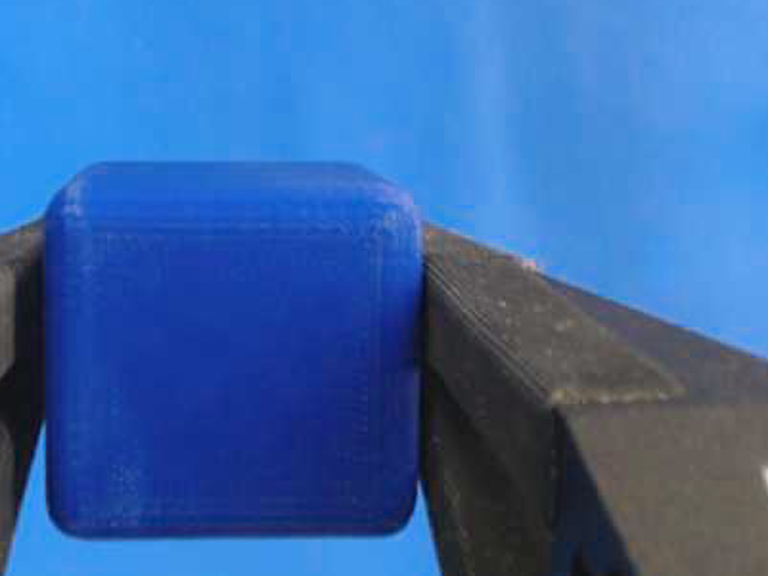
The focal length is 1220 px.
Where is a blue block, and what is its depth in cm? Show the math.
Location: (236, 301)
Endpoints: (46, 350), (416, 350)
Apparent span = 416 - 46 = 370 px
Physical span ~ 4.1 cm
Distance = focal length * physical span / apparent span = 1220 * 4.1 / 370 = 13.5 cm
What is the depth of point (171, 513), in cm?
13.5
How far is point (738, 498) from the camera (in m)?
0.088
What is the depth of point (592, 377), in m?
0.099
